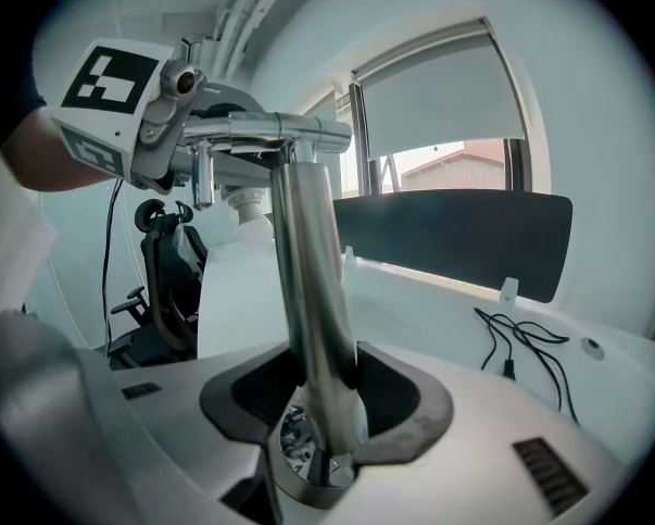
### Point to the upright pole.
x=314, y=305

